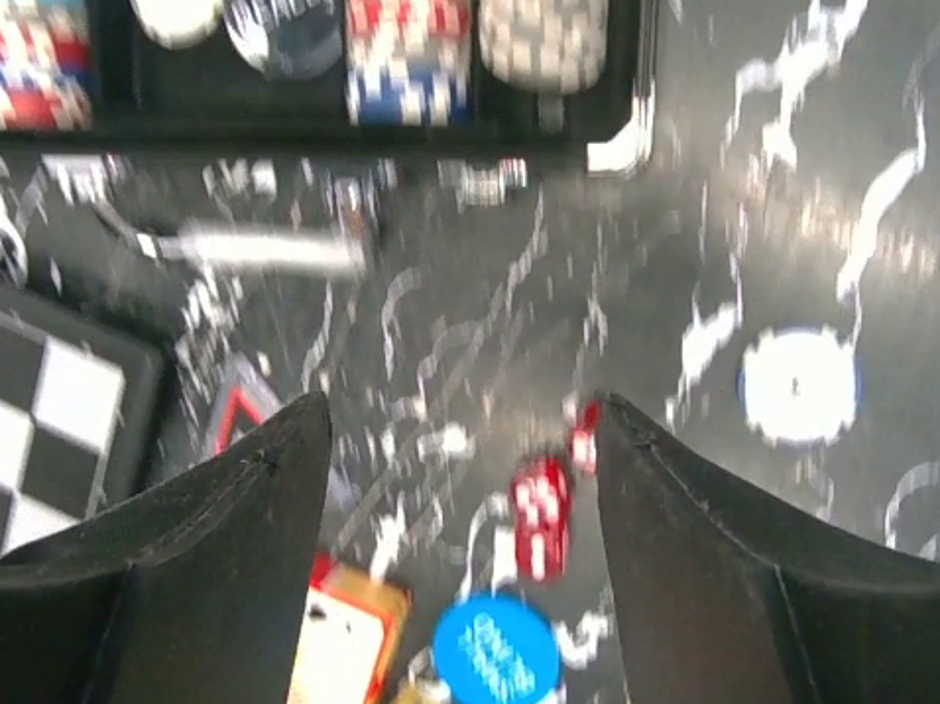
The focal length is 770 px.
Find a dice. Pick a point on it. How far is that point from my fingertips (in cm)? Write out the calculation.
Where the fingertips would meet: pixel (459, 415), depth ≈ 14.9 cm
Dice: pixel (539, 514), depth ≈ 27.5 cm
Forward = object depth - fingertip depth = 27.5 - 14.9 = 12.6 cm
Right of the fingertips ≈ 2.7 cm
Down from the fingertips ≈ 5.2 cm
Distance = sqrt(forward^2 + right^2 + down^2) = sqrt(12.6^2 + 2.7^2 + 5.2^2) = 13.9 cm
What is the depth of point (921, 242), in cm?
24.7
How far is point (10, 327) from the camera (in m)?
0.311
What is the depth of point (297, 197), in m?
0.296
